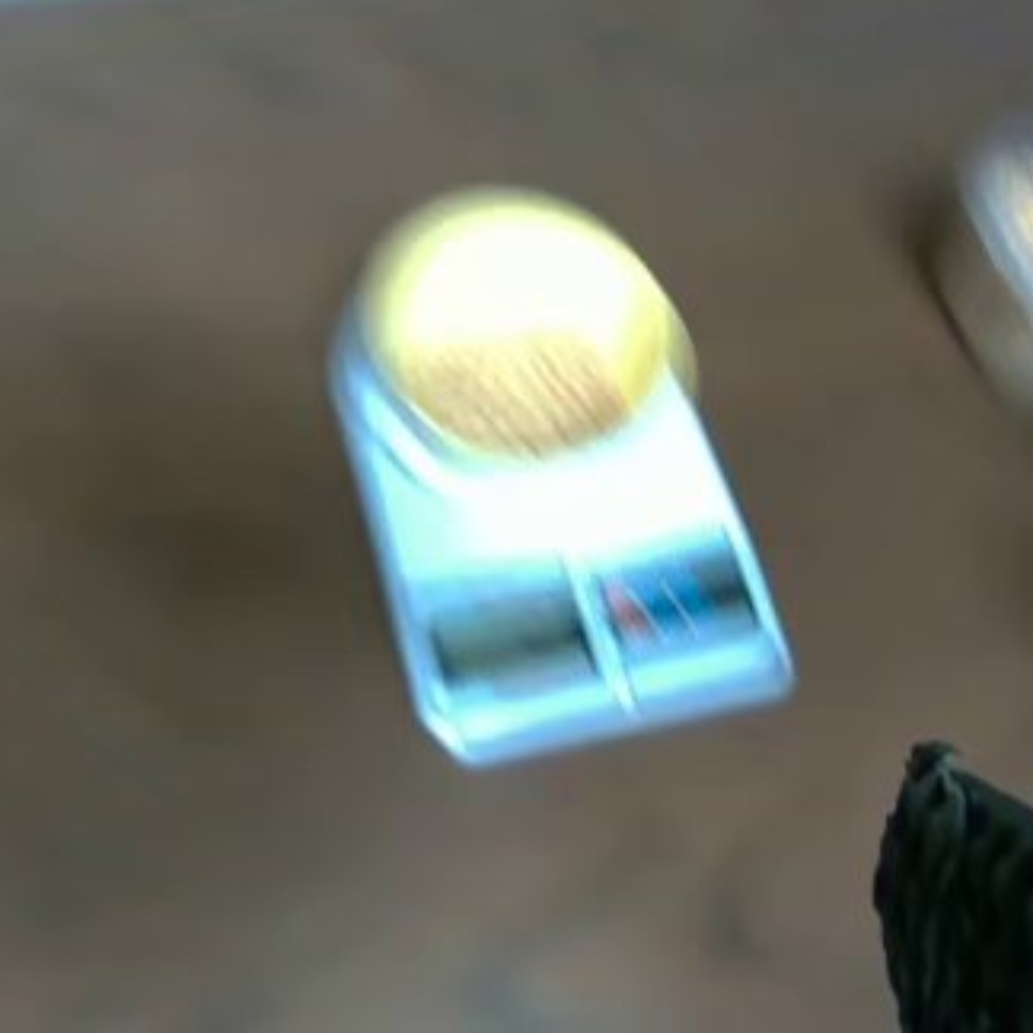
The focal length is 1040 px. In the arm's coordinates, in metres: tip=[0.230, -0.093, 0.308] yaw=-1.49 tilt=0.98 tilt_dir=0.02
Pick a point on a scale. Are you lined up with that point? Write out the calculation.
Scale: at (588, 629)
Going straight down, the gripper lands at: (307, 995)
Offset right in the image ≈ 0.107 m
Offset up in the image ≈ 0.137 m
Image right, in the arm's axes = (cos(yaw), sin(yaw)) = (cos(-1.49), sin(-1.49)) = (0.081, -0.997)
Image up, in the arm's axes = (-sin(yaw), cos(yaw)) = (0.997, 0.081)
Move = offset right × image right + offset up × image up = 0.107 × (0.081, -0.997) + 0.137 × (0.997, 0.081) = (0.145, -0.096) m
Target = tip + move = (0.230, -0.093) + (0.145, -0.096) = (0.375, -0.189) m
Distance to move = √(0.145² + (-0.096)²) = 0.174 m
Lined up (within 0.02 m)? 0.174 ≥ 0.02, so no
